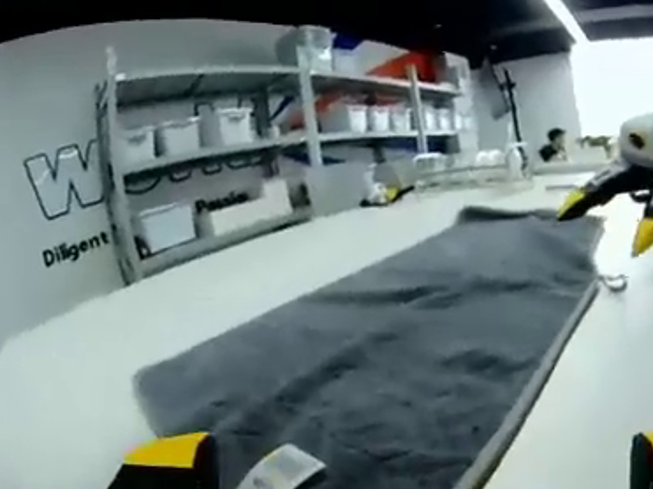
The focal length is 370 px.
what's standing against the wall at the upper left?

a metal shelving unit

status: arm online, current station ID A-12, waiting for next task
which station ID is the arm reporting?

The arm is reporting station A-12.

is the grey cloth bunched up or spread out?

spread out, slightly wrinkled

Determine whether the surface at <391, 417> is located at a distance greater than 0.09 metres from the camera.

Yes.

Figure out whether the white care label at <273, 481> or the surface at <219, 104> is nearer the camera.

white care label at <273, 481>

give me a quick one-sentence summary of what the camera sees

A dark grey cloth lies on a white table with yellow-and-black gripper tips around it, and metal shelves of white bins stand against the wall behind.

